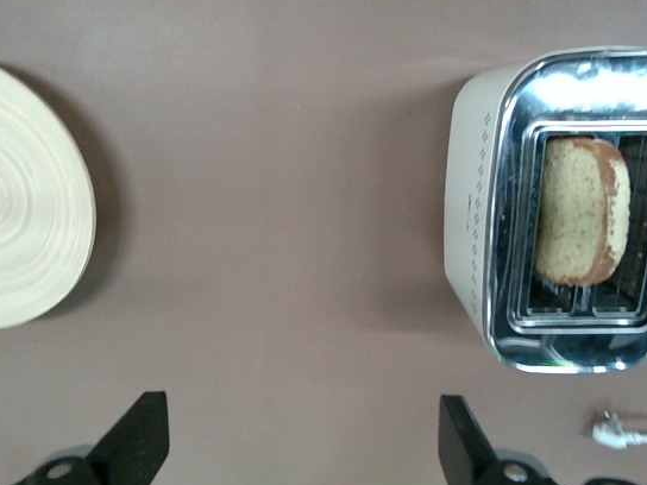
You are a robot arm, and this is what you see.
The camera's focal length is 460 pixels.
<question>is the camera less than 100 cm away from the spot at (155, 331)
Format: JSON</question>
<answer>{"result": true}</answer>
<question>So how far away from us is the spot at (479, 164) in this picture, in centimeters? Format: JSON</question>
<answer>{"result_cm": 36.6}</answer>
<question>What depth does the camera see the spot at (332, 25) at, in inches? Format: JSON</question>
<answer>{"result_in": 18.5}</answer>
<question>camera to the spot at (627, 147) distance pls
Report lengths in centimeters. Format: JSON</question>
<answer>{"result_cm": 35.6}</answer>
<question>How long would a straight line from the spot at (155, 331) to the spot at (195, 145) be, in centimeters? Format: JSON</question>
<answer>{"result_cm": 23.5}</answer>
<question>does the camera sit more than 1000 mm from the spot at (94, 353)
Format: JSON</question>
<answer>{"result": false}</answer>
